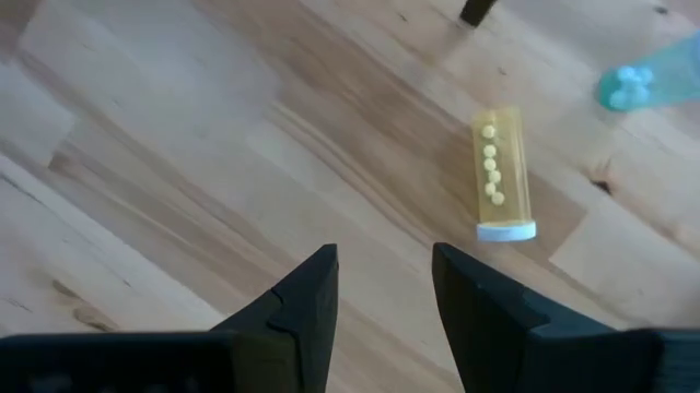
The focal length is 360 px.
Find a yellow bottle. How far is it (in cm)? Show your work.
Pixel: (502, 174)
Edges: (500, 108), (507, 240)
Apparent span = sqrt((507 - 500)^2 + (240 - 108)^2) = 132 px
Actual span: about 6.8 cm
Distance from the camera = focal length * actual span / apparent span = 360 * 6.8 / 132 = 18.5 cm
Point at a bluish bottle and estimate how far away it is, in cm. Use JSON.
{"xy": [646, 74], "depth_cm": 16.8}
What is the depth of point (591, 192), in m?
0.184
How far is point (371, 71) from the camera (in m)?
0.187
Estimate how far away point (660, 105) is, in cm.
17.8
